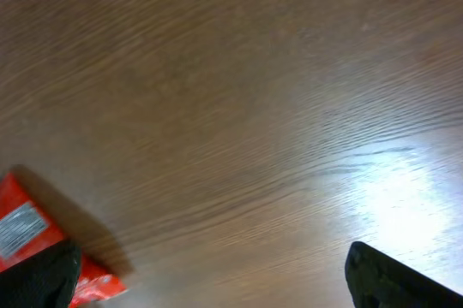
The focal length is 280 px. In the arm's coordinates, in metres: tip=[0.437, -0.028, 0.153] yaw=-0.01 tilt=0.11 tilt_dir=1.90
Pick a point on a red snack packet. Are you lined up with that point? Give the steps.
Red snack packet: pixel (7, 230)
Going straight down, the gripper lands at: (219, 135)
Error right in the picture ~ -0.193 m
Error up in the picture ~ -0.086 m
Picture right, in the arm's axes = (cos(yaw), sin(yaw)) = (cos(-0.01), sin(-0.01)) = (1.000, -0.010)
Picture up, in the arm's axes = (-sin(yaw), cos(yaw)) = (0.010, 1.000)
Move = error right * picture right + error up * picture up = -0.193 * (1.000, -0.010) + (-0.086) * (0.010, 1.000) = (-0.194, -0.084) m
Goal = tip + move = (0.437, -0.028) + (-0.194, -0.084) = (0.243, -0.112) m
Length of the move = sqrt((-0.194)**2 + (-0.084)**2) = 0.211 m
Lined up (within 0.02 m)? 0.211 >= 0.02, so no
